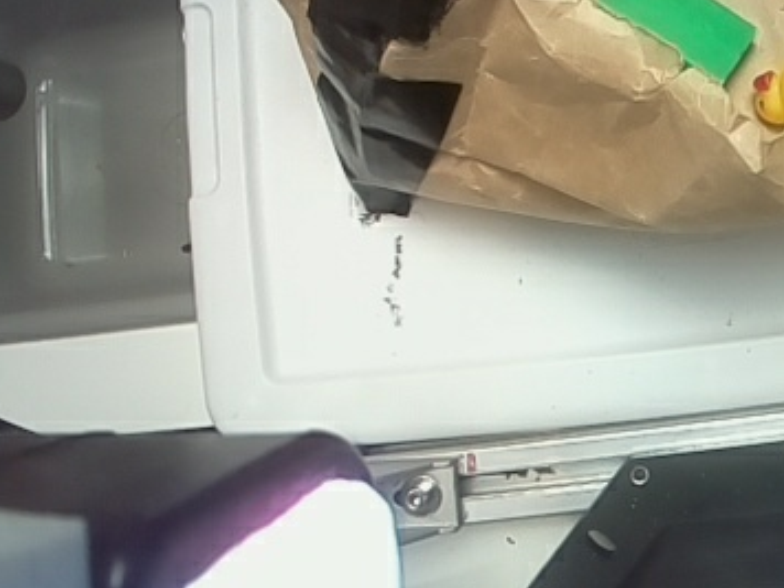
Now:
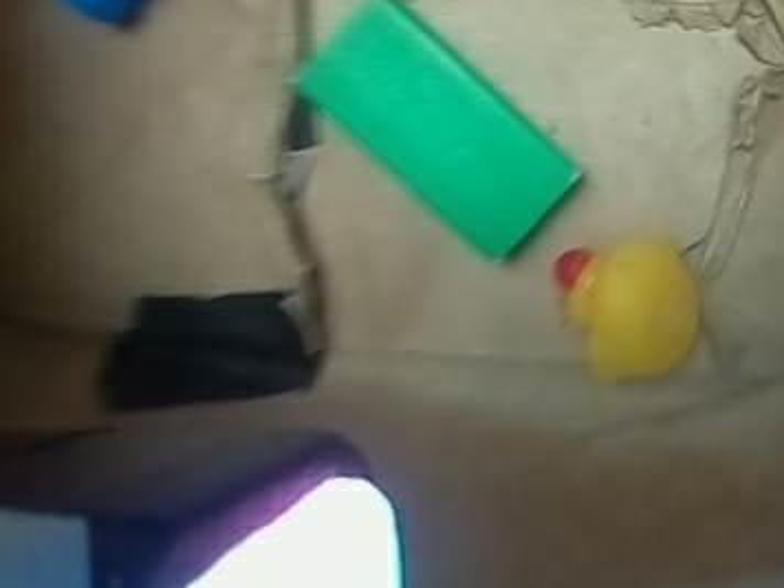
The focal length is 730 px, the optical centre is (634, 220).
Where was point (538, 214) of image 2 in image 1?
[739, 53]
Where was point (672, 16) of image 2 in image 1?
out of view
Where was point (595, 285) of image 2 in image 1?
[781, 81]
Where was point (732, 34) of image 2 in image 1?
out of view
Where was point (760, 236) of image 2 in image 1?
out of view
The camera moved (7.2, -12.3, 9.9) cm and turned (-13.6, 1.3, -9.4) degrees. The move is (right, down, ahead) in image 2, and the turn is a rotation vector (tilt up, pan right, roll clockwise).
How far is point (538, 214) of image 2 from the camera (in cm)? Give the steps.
Match in image 1: (739, 53)
Lens distortion: small
With the camera's turn undone = (739, 53) rotated by (13.6, -1.3, 9.4) degrees = (773, -121)
Parallax in y = -121 - 214 = -335 px
Pixels from centre = -121 - 220 = -341 px
Depth = (focal length * move down - pixels from centre * move ahead) / parallax = (730 * (-12.3) - (-341) * 9.9) / (-335) = (-8979 - (-3375.9)) / (-335) = -5603.1 / (-335) = 16.7 cm
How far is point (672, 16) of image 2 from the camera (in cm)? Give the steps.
Match in image 1: out of view, so can't triangulate
Estimated depth: about 17.2 cm
